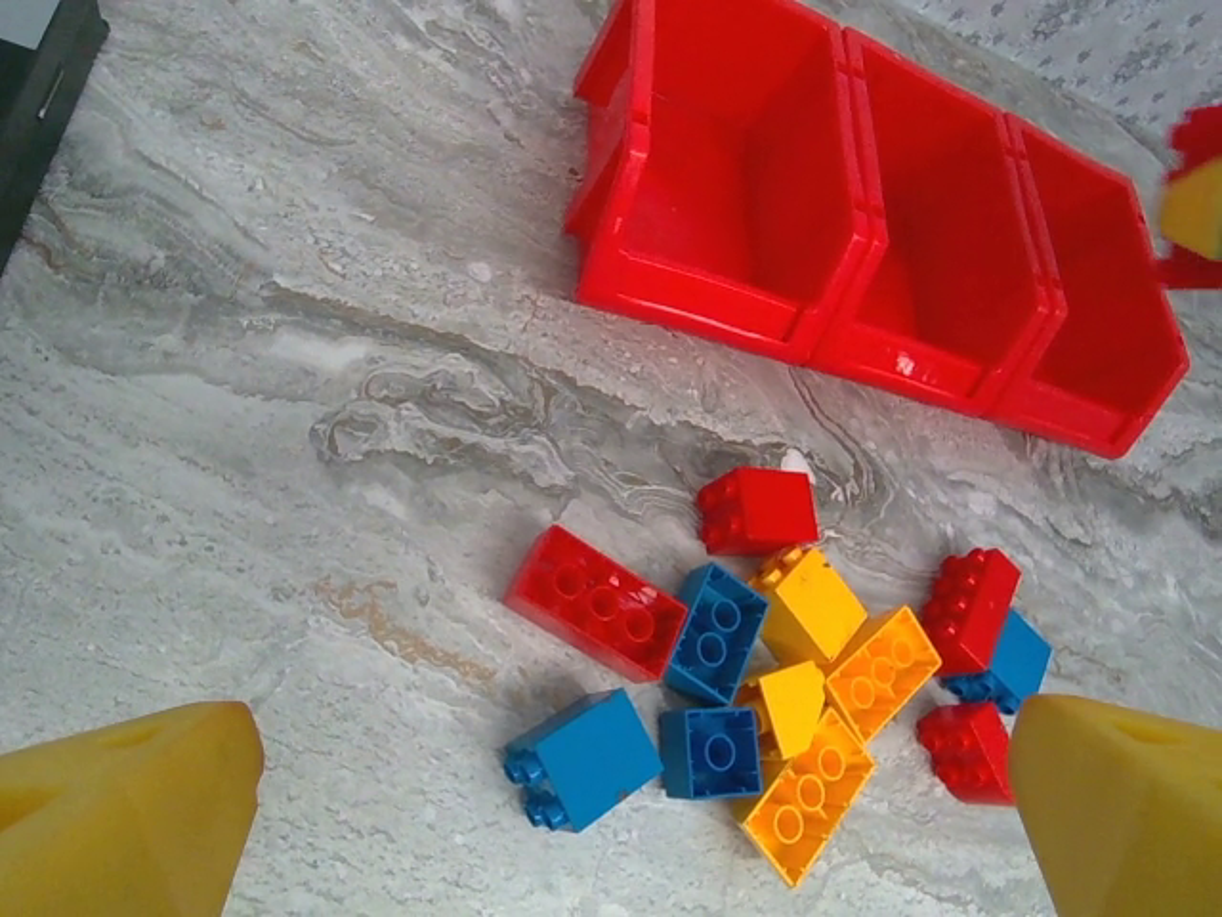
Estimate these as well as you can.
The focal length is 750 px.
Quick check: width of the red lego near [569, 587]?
approximately 3.5 centimeters
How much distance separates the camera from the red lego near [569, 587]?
approximately 28.3 centimeters
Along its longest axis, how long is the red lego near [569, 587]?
approximately 6.6 centimeters
